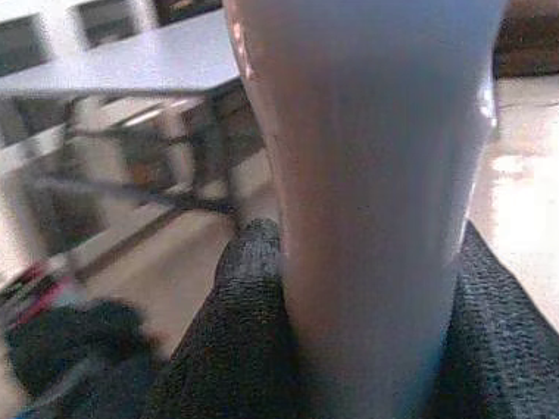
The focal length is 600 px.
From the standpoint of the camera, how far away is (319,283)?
6.2 cm

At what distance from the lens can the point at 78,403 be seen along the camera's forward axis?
0.90 metres

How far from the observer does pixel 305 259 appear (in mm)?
62

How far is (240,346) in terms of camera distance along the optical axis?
6.4 cm

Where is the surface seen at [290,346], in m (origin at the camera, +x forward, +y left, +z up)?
(0.068, -0.001, -0.016)

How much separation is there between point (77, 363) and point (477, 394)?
97.1cm

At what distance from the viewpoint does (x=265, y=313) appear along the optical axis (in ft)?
0.22

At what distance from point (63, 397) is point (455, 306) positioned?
0.94m

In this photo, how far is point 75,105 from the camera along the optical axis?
1124 mm

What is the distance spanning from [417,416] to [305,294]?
21 mm

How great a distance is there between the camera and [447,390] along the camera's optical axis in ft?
0.22

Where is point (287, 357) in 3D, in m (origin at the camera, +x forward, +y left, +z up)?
(0.067, -0.001, -0.017)

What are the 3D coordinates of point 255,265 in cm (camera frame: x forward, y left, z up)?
(7.4, 0.3, -0.7)

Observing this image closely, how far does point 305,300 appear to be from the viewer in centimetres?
6.5

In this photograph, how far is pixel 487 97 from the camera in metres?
0.06

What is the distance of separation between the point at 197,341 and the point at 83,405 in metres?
0.92
